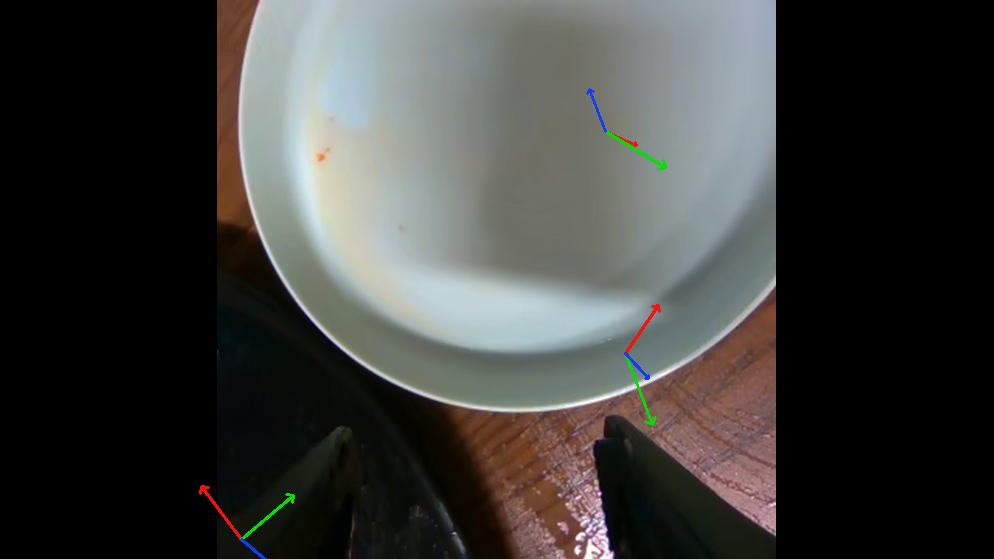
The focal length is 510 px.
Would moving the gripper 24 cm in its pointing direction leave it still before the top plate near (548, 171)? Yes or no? No
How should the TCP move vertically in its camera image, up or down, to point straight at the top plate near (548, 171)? Go up.
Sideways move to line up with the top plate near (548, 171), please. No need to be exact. It's 3 cm to the right.
